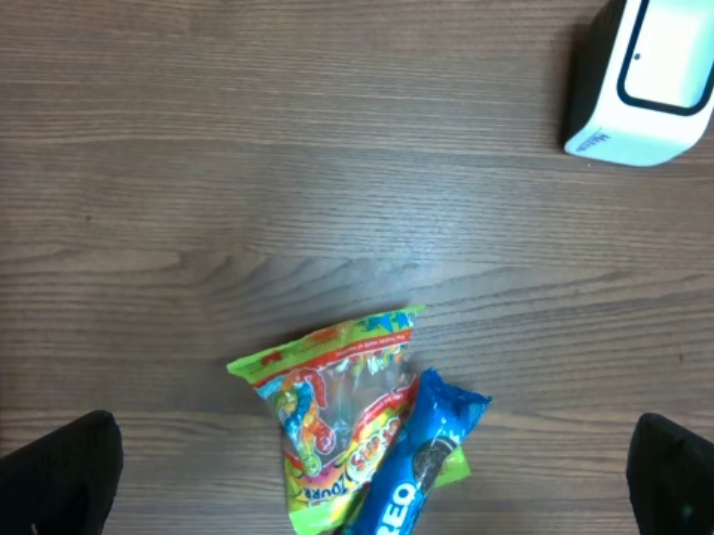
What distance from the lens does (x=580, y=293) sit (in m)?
0.40

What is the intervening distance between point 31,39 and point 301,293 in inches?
11.24

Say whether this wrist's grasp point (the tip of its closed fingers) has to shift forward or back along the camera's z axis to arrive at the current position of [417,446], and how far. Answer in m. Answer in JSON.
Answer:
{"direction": "forward", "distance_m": 0.242}

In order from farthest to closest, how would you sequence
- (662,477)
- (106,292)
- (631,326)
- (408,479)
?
(631,326), (106,292), (408,479), (662,477)

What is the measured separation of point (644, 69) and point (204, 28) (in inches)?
13.17

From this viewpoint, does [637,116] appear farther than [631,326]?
No

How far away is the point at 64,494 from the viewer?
0.08 m

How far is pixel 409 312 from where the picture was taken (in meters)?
0.38

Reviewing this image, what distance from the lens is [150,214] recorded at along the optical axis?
378 mm

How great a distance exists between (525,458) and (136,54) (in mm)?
453

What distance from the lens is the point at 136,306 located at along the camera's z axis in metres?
0.38

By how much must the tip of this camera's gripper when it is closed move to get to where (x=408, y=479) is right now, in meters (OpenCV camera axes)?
(0.034, 0.114, 0.239)

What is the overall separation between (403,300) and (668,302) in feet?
0.77

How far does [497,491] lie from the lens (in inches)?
15.48

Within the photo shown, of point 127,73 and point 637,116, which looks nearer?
point 637,116

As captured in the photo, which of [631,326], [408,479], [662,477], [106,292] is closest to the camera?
[662,477]

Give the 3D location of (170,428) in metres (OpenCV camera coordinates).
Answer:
(-0.144, 0.124, 0.374)

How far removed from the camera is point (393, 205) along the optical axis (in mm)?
394

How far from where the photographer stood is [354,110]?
1.292 feet

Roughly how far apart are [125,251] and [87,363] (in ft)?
0.29

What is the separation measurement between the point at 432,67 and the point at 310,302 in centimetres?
21.9

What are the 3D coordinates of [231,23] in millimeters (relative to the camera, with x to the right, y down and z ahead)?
(-101, -196, 388)

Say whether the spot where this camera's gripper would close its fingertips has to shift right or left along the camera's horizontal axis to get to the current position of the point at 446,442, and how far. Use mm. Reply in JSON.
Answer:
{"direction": "right", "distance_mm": 62}

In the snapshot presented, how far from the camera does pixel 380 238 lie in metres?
0.39

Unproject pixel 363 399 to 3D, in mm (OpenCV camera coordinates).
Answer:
(5, 92, 338)

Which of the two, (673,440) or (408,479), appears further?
(408,479)

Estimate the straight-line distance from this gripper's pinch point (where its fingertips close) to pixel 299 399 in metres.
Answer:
0.23
